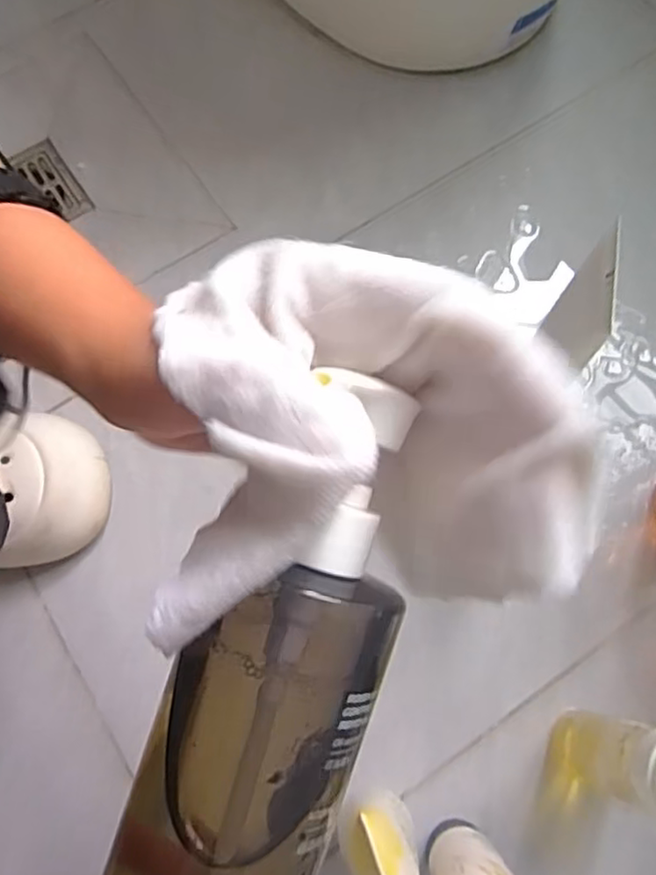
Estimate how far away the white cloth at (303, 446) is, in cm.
18.5
